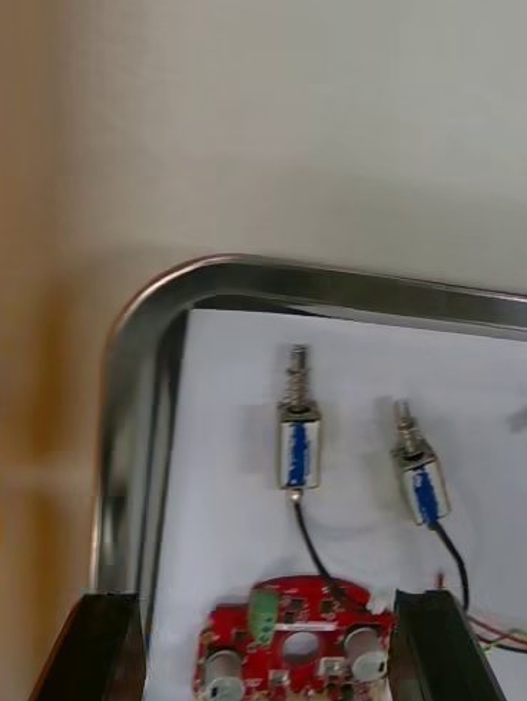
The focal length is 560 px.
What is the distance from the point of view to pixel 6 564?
8.86 inches

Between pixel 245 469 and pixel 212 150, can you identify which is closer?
pixel 212 150

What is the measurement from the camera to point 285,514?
0.230 meters

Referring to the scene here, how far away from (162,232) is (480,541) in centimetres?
19.1

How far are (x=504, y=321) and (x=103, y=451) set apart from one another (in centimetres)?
13.4

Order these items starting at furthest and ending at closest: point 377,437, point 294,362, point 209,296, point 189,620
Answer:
point 189,620 → point 377,437 → point 294,362 → point 209,296

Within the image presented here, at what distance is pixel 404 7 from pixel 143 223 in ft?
0.346

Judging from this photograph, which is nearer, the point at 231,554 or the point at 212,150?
the point at 212,150

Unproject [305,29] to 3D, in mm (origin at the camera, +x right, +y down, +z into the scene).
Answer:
(13, -98, 169)

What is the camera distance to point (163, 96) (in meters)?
0.171

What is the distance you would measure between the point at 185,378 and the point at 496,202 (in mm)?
126

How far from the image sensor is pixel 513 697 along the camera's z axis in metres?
0.295

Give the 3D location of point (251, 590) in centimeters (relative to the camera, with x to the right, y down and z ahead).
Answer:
(-0.5, 10.3, 24.2)

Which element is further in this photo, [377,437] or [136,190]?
[377,437]

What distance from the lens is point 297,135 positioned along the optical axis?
0.590 ft

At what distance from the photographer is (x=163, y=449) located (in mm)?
210

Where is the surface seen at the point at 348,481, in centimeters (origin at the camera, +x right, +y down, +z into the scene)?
(3.5, 5.3, 22.8)

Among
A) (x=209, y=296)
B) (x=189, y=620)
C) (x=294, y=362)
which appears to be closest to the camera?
(x=209, y=296)

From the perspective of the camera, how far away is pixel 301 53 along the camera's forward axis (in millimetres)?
171

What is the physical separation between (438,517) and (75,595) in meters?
0.153

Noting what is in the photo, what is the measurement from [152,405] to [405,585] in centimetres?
14.9

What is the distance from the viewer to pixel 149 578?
230 millimetres

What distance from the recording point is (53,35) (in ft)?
0.531
